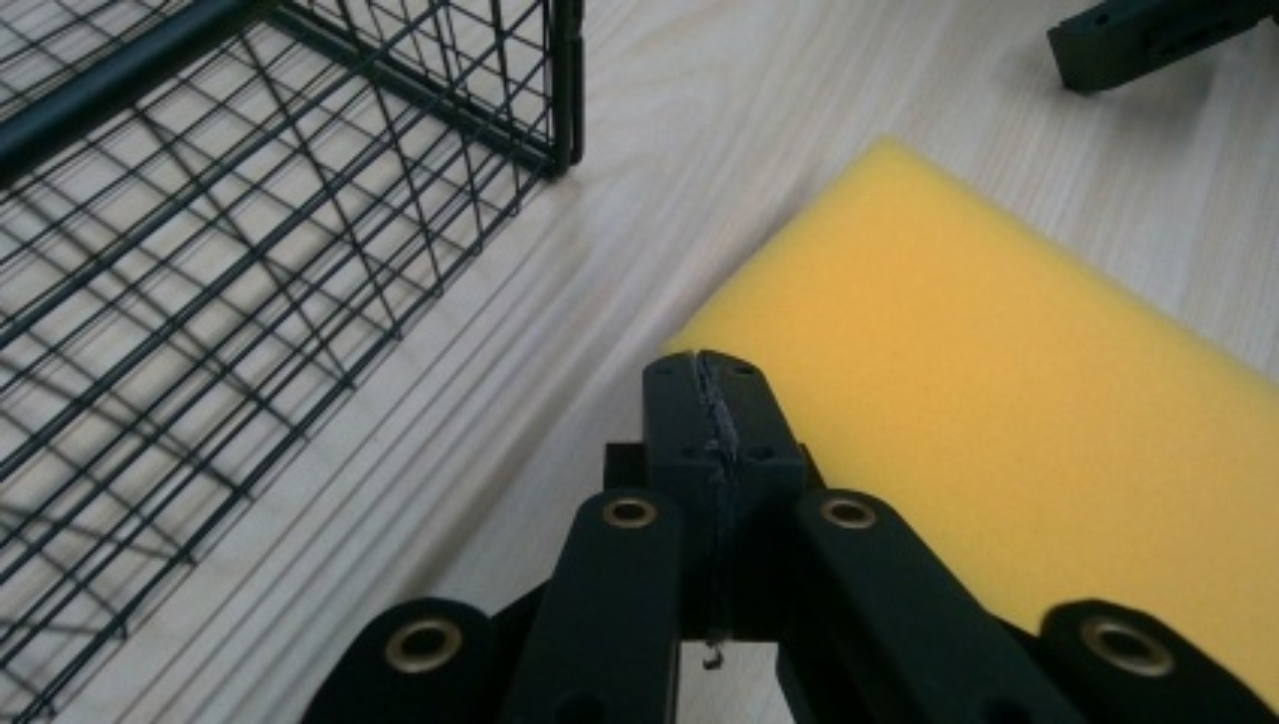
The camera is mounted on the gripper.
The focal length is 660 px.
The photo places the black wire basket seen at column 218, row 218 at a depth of one hundred forty-five millimetres.
